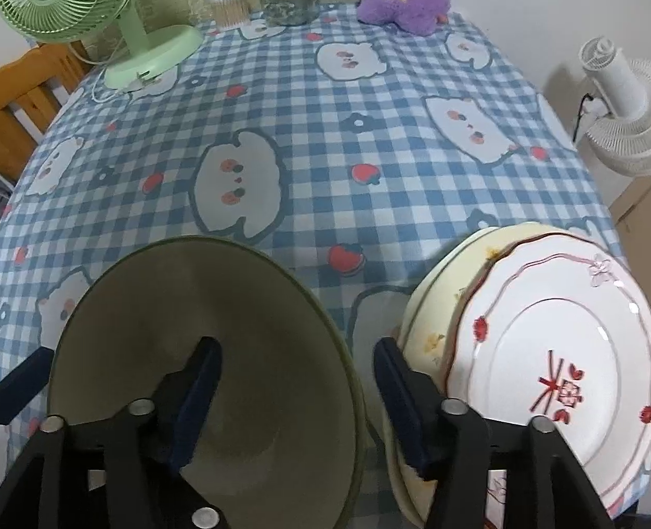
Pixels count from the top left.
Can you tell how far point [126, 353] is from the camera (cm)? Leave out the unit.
11.7
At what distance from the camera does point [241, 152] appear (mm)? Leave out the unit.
259
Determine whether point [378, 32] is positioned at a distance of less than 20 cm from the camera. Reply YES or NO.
NO
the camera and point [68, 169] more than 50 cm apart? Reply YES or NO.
NO
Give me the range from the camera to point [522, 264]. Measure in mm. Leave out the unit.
154
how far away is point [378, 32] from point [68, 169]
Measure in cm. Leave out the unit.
43.5
